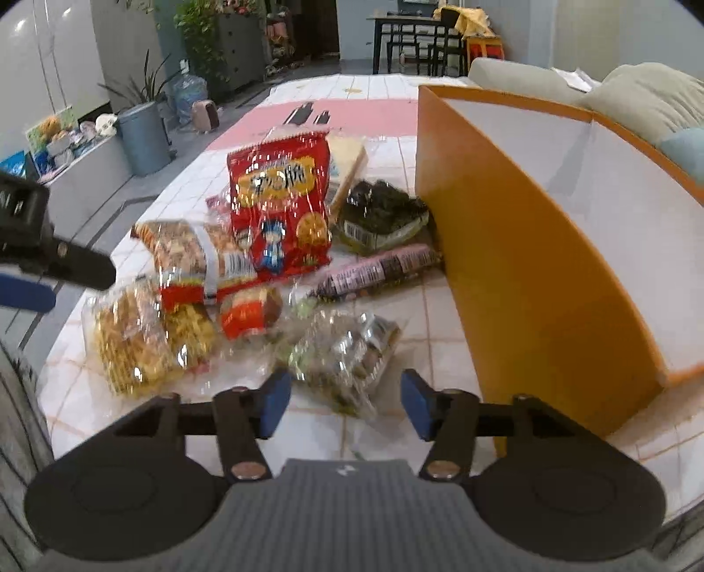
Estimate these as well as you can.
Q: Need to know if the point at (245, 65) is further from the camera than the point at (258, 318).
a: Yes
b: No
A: a
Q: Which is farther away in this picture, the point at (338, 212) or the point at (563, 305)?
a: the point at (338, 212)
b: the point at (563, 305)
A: a
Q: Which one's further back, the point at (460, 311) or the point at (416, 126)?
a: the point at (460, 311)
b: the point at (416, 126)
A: b
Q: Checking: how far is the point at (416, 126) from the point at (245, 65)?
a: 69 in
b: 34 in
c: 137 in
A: c
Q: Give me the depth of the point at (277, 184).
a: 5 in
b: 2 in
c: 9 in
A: c
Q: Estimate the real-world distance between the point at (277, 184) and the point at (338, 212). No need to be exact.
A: 2 in.
